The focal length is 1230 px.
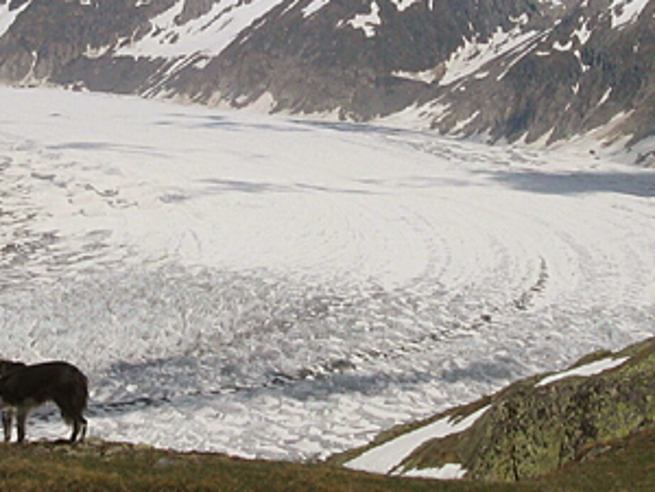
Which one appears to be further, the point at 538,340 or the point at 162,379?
the point at 538,340

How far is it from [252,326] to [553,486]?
144 feet

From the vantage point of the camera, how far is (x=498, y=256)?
252 feet

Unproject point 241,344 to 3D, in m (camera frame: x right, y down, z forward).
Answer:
(-3.93, 4.47, 55.71)

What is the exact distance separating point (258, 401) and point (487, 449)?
80.7 feet

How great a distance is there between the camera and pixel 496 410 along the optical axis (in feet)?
84.4

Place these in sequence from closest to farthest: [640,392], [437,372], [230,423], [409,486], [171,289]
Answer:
[409,486] < [640,392] < [230,423] < [437,372] < [171,289]

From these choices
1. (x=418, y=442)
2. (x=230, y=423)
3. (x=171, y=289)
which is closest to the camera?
(x=418, y=442)

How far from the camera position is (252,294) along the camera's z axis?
6383 cm

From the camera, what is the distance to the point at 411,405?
163ft

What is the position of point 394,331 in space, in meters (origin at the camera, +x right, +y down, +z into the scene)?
(3.20, 4.13, 59.82)

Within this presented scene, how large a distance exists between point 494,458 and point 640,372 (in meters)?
3.39

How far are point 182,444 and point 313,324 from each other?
1789cm

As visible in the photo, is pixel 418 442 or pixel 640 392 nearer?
pixel 640 392

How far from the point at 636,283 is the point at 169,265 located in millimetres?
26840

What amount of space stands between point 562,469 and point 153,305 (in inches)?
1692

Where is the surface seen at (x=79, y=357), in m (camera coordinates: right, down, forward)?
(-10.94, 4.92, 53.66)

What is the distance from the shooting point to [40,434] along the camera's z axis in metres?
42.1

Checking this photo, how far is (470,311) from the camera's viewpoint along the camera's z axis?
210 feet

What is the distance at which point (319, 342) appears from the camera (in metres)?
57.1

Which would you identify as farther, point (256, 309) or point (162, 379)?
point (256, 309)

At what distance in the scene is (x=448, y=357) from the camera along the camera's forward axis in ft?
184

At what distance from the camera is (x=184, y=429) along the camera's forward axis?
4462 cm
